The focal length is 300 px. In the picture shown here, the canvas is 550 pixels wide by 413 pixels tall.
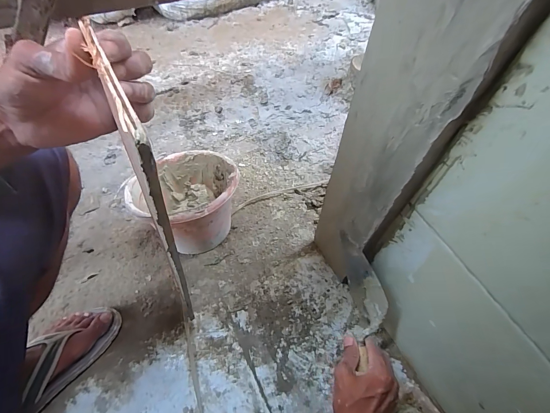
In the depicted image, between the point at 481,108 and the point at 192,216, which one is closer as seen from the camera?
the point at 481,108

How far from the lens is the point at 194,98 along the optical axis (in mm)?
1020

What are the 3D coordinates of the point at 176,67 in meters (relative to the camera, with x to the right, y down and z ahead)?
(-0.366, -0.517, 1.100)

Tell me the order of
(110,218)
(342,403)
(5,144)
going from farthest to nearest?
(110,218), (342,403), (5,144)

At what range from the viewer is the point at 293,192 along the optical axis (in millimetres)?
819

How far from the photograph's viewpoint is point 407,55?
0.844 ft

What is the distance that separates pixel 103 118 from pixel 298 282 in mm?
471

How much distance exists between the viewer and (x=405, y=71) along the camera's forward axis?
26.7 centimetres

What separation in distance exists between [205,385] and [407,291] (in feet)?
1.250

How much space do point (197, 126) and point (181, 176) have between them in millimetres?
283

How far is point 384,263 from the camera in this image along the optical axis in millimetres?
474

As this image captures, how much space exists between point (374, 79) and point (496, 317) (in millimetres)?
276

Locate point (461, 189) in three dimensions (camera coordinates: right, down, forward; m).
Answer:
(0.180, -0.016, 0.285)

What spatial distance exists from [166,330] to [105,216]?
39.3 centimetres

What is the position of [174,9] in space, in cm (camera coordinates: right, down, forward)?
(-41.1, -80.9, 121.5)

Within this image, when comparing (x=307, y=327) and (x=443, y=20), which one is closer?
(x=443, y=20)

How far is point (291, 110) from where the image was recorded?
0.999 metres

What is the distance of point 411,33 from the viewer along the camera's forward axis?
24.5 centimetres

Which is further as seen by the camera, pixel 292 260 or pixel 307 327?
pixel 292 260

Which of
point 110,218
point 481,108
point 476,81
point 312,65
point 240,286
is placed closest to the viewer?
point 476,81

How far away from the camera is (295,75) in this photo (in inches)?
42.88

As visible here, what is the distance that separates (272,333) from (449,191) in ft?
1.368

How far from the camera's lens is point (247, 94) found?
1039 mm
